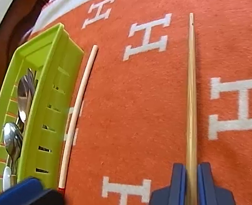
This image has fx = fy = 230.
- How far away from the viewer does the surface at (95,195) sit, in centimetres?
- 18cm
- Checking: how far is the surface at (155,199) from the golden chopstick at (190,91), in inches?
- 3in
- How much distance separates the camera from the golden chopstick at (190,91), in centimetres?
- 15cm
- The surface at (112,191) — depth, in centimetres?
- 17cm
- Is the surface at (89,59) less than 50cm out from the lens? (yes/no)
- yes
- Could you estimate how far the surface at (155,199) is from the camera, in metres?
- 0.09m
